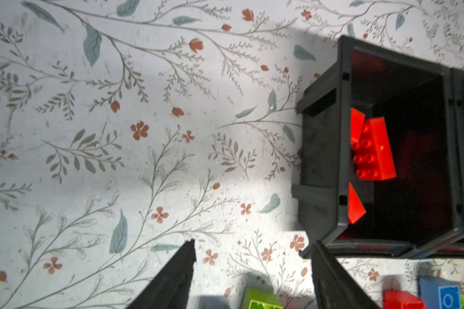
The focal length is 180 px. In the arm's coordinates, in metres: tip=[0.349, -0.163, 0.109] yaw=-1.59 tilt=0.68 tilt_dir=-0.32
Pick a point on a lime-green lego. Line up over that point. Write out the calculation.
Lime-green lego: pixel (257, 299)
Where the gripper would land: (230, 218)
Offset right in the picture ≈ 0.023 m
Offset up in the picture ≈ -0.065 m
Picture right, in the arm's axes = (cos(yaw), sin(yaw)) = (cos(-1.59), sin(-1.59)) = (-0.019, -1.000)
Picture up, in the arm's axes = (-sin(yaw), cos(yaw)) = (1.000, -0.019)
Move = offset right × picture right + offset up × picture up = 0.023 × (-0.019, -1.000) + (-0.065) × (1.000, -0.019) = (-0.065, -0.022) m
New position = tip + move = (0.349, -0.163) + (-0.065, -0.022) = (0.284, -0.185) m
Length of the move = √((-0.065)² + (-0.022)²) = 0.069 m
Already lined up (within 0.02 m)? 0.069 ≥ 0.02, so no
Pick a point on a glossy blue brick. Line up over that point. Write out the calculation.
Glossy blue brick: pixel (440, 291)
Where the gripper would land: (230, 218)
Offset right in the picture ≈ 0.245 m
Offset up in the picture ≈ -0.085 m
Picture right, in the arm's axes = (cos(yaw), sin(yaw)) = (cos(-1.59), sin(-1.59)) = (-0.019, -1.000)
Picture up, in the arm's axes = (-sin(yaw), cos(yaw)) = (1.000, -0.019)
Move = offset right × picture right + offset up × picture up = 0.245 × (-0.019, -1.000) + (-0.085) × (1.000, -0.019) = (-0.090, -0.243) m
New position = tip + move = (0.349, -0.163) + (-0.090, -0.243) = (0.259, -0.406) m
Length of the move = √((-0.090)² + (-0.243)²) = 0.259 m
Already lined up (within 0.02 m)? 0.259 ≥ 0.02, so no
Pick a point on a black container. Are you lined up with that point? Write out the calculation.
Black container: pixel (397, 87)
Where the gripper would land: (230, 218)
Offset right in the picture ≈ 0.172 m
Offset up in the picture ≈ 0.127 m
Picture right, in the arm's axes = (cos(yaw), sin(yaw)) = (cos(-1.59), sin(-1.59)) = (-0.019, -1.000)
Picture up, in the arm's axes = (-sin(yaw), cos(yaw)) = (1.000, -0.019)
Move = offset right × picture right + offset up × picture up = 0.172 × (-0.019, -1.000) + 0.127 × (1.000, -0.019) = (0.124, -0.174) m
New position = tip + move = (0.349, -0.163) + (0.124, -0.174) = (0.473, -0.337) m
Length of the move = √(0.124² + (-0.174)²) = 0.214 m
Lined up (within 0.02 m)? 0.214 ≥ 0.02, so no
